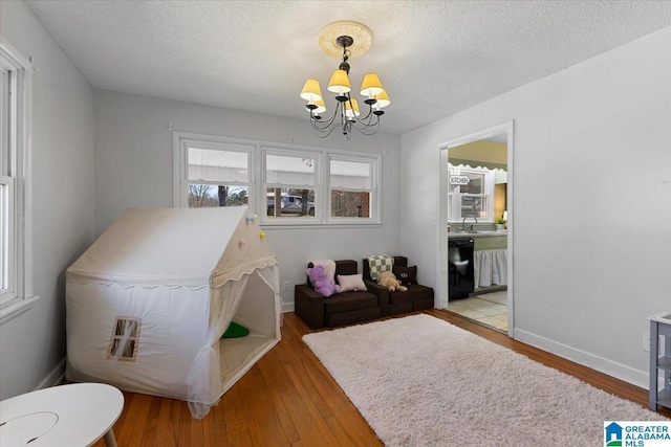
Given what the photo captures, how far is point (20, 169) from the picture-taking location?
1896 millimetres

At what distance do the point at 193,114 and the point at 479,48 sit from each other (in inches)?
125

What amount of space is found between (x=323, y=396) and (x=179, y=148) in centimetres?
318

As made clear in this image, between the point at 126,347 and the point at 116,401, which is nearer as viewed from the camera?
the point at 116,401

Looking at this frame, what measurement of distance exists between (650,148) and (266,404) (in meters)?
3.46

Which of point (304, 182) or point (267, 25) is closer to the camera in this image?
point (267, 25)

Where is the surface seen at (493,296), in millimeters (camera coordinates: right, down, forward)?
(2612, 1215, 4805)

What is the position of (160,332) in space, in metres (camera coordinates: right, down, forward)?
(-1.23, 0.77, 2.04)

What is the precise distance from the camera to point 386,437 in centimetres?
173

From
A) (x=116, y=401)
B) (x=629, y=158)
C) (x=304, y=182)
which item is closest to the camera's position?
(x=116, y=401)

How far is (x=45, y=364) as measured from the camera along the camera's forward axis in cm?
216

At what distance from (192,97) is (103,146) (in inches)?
43.3

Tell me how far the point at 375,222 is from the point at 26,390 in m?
4.04

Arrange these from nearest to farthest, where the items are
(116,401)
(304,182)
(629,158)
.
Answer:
(116,401) < (629,158) < (304,182)

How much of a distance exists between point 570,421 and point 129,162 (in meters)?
4.58

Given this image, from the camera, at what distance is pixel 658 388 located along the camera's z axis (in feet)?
7.03

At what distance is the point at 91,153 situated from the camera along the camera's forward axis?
3.13 metres

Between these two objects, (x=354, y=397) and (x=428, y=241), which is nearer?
(x=354, y=397)

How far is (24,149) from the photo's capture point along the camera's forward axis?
191cm

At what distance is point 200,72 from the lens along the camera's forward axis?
2809 millimetres

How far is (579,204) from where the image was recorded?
103 inches

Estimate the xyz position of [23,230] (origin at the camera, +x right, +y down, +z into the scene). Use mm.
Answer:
(-2045, 48, 1902)

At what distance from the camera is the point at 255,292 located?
3.05 meters
